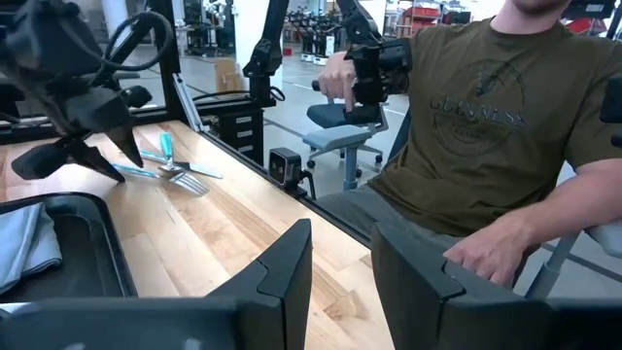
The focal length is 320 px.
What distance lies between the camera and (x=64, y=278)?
0.298 meters

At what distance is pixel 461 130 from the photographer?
563 millimetres

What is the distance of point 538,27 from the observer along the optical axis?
0.496 metres

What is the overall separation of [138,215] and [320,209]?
0.235 meters

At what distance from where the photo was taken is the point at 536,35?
0.496m

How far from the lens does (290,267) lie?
7.0 centimetres

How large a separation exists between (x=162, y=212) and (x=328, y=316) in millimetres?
256

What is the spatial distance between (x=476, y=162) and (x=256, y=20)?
3167mm

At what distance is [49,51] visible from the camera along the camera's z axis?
1.024ft

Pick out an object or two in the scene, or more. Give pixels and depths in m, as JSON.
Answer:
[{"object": "seated person", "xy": [486, 127], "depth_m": 0.536}]

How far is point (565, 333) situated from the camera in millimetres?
35

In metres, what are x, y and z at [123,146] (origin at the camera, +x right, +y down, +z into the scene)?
(-0.280, -0.047, 0.461)

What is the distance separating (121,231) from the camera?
368 millimetres

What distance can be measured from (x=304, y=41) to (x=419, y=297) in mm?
4675

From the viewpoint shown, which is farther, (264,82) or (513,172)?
(264,82)

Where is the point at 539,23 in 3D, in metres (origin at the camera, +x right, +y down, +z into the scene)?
(0.359, -0.245, 0.493)

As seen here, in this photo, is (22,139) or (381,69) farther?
(22,139)

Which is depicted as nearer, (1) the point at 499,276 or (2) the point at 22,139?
(1) the point at 499,276
